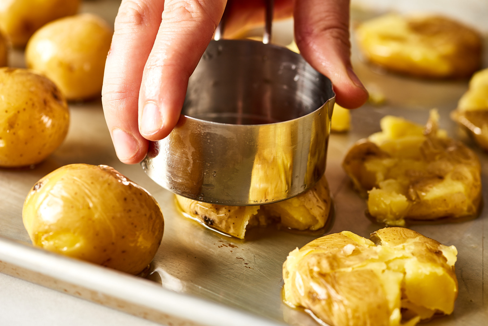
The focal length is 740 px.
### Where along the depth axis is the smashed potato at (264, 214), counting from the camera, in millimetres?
Approximately 313 mm.

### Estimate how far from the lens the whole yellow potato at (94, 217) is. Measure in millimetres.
Approximately 262 mm.

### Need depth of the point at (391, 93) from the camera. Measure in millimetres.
Approximately 450 mm.

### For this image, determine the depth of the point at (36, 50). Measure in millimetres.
Approximately 393 mm.

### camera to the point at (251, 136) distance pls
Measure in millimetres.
Approximately 277 mm.

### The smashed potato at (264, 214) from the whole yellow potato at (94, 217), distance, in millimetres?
Approximately 80 mm.

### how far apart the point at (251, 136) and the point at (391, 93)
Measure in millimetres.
Approximately 196 mm.

